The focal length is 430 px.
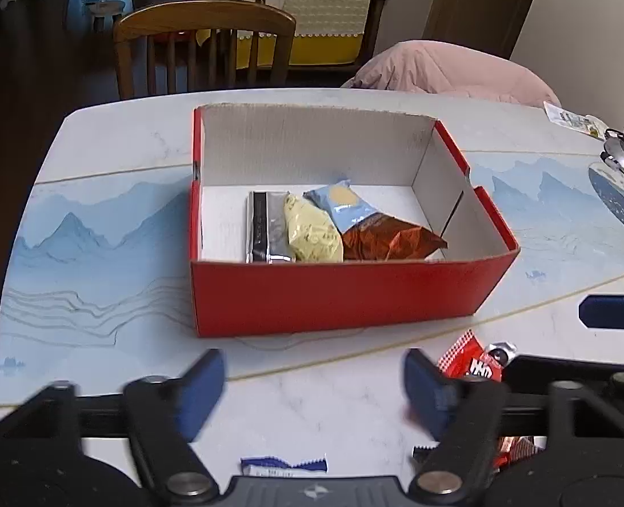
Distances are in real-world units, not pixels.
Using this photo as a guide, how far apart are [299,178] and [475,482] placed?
465 mm

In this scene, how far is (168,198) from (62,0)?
3919 millimetres

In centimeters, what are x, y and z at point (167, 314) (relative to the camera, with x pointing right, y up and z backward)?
(-13.1, -5.5, -37.1)

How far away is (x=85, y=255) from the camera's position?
0.396 m

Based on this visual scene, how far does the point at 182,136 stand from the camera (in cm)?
54.5

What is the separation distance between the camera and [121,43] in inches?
32.86

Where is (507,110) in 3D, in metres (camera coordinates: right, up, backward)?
(0.405, 0.297, -0.791)

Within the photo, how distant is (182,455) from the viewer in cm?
6.8

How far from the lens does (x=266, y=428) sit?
318mm

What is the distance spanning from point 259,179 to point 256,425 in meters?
0.284

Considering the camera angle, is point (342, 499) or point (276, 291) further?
point (276, 291)

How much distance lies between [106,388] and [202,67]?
2105 mm

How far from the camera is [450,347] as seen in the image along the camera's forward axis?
396 mm

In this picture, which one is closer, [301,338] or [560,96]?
[301,338]

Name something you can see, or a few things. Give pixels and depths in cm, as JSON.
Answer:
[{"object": "pink cushion", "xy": [446, 66], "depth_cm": 89.5}, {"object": "blue-white packet", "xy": [283, 466], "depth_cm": 29.8}, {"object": "wooden chair", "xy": [205, 16], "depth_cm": 89.2}, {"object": "light blue packet", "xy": [346, 206], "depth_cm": 47.0}, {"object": "copper packet", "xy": [391, 240], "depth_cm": 39.3}, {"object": "red packet", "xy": [468, 363], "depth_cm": 35.9}]

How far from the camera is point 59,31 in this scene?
2450 mm

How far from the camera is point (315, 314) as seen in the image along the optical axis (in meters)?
0.357

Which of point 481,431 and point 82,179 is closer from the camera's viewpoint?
point 481,431
